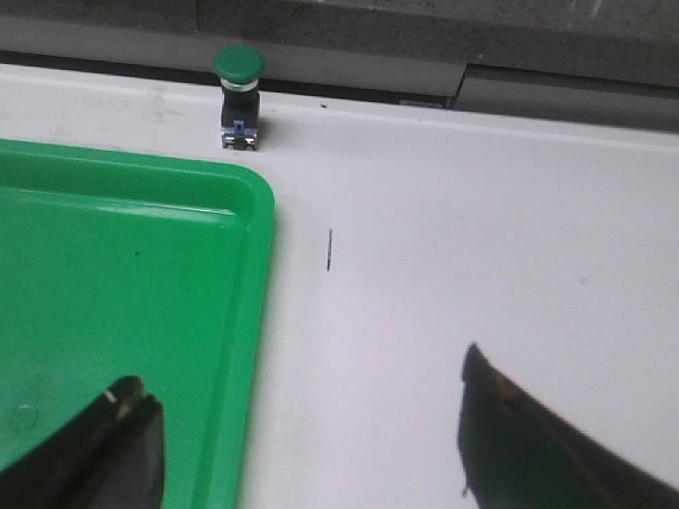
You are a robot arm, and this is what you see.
Operator: Say the green tray @ (78, 268) is blown leftward. Does it drift toward the edge or the middle of the image?
Robot: the edge
Operator: Which side of the image is free of the green tray @ (78, 268), left or right?
Robot: right
